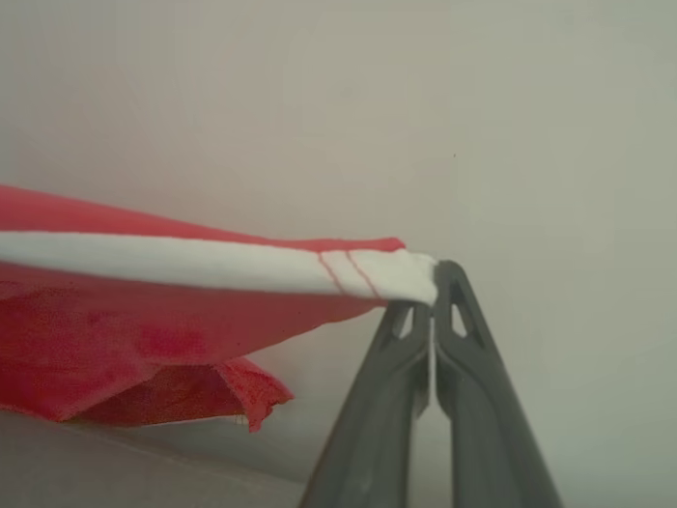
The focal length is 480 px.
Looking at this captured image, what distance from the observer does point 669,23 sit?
203mm

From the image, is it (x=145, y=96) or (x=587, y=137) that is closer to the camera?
(x=587, y=137)

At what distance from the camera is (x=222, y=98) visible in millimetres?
301

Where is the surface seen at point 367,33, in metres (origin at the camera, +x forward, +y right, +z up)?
(0.255, 0.016, 0.118)

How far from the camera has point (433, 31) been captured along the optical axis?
24.3 centimetres

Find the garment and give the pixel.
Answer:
[73,305]

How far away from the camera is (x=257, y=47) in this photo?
27.9 cm

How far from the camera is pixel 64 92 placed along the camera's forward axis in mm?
332

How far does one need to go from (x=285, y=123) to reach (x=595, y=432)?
1.104 feet

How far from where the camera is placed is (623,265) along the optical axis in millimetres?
280

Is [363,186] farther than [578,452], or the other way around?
[578,452]

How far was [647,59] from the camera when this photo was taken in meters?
0.213

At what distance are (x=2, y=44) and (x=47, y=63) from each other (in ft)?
0.098

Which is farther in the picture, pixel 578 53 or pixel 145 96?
pixel 145 96

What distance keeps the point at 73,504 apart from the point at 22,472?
0.106ft

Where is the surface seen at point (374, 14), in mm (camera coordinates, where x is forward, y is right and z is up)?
(250, 19, 126)

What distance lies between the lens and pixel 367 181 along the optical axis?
29.5 centimetres

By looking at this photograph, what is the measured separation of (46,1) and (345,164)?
0.189 m
